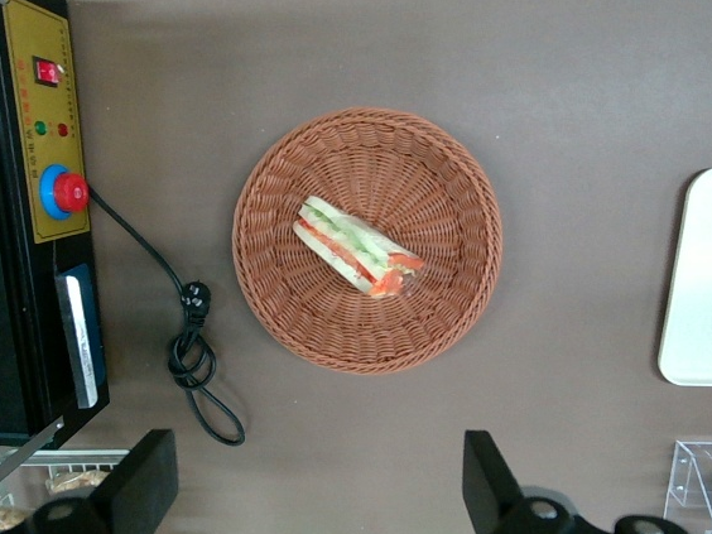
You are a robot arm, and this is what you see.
Depth-wise, the surface at (195, 461) exceeds the surface at (265, 208) by 10.8 centimetres.
In this image, the depth of the surface at (205, 35) is roughly 54.9 centimetres.
The surface at (563, 380) has a depth from the camera of 61.1 centimetres.
The surface at (265, 208) lies at a distance from the surface at (337, 424) of about 29.7 centimetres.
Relative to the camera, the surface at (128, 330) sits at a depth of 62.8 centimetres.
The surface at (337, 424) lies at roughly 64.0 centimetres from the camera.
